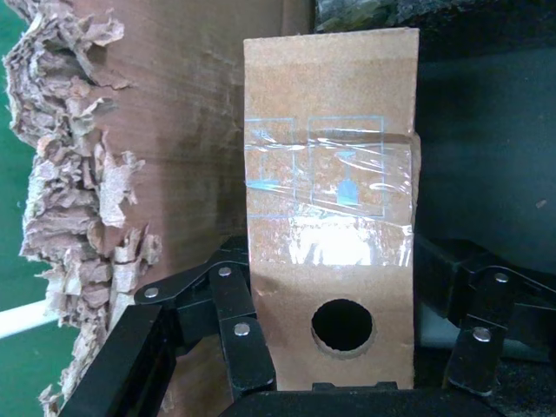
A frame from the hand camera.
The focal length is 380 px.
The estimated depth of pixel (512, 172) from the camera is 0.219 metres.
Pixel (287, 142) sits 0.122 metres from the camera.
The estimated depth of pixel (282, 131) from the camera is 0.122 metres.
